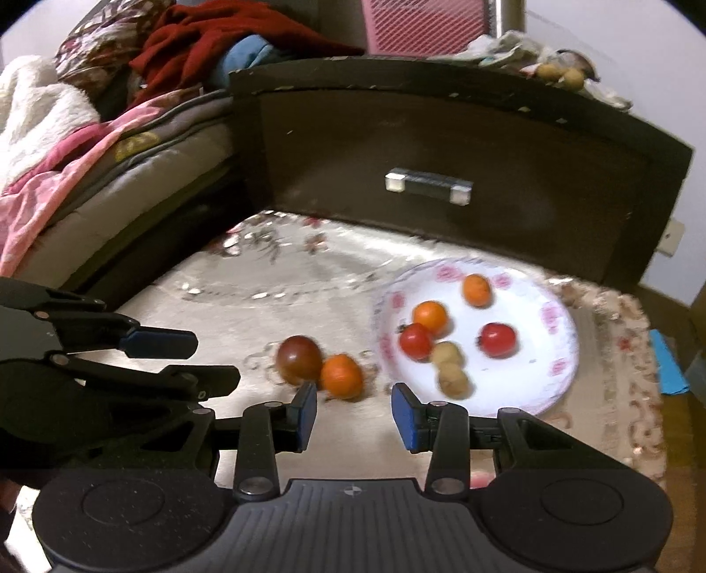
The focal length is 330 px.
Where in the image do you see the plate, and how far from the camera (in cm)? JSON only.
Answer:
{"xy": [538, 352], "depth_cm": 25.6}

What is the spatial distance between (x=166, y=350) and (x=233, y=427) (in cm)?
12.6

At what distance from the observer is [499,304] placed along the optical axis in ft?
0.987

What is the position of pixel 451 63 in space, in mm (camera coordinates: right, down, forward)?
(90, -232, 231)

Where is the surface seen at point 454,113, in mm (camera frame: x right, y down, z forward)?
(97, -192, 266)

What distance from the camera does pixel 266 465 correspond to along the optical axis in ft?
0.206

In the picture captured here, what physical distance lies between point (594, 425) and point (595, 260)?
18.6 cm

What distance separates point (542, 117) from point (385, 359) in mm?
264

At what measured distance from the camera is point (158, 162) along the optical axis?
31.2 cm

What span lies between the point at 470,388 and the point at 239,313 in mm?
235

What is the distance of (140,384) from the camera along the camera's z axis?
0.364 ft

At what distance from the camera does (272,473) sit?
0.060m

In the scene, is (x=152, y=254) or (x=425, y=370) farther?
(x=152, y=254)

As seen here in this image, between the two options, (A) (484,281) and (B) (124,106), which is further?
(B) (124,106)

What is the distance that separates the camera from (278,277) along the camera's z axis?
1.193 feet

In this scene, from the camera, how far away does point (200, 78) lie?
0.342 metres

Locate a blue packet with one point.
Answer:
[670, 366]

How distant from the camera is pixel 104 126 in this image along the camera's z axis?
0.948ft

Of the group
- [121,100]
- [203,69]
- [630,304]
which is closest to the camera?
[630,304]
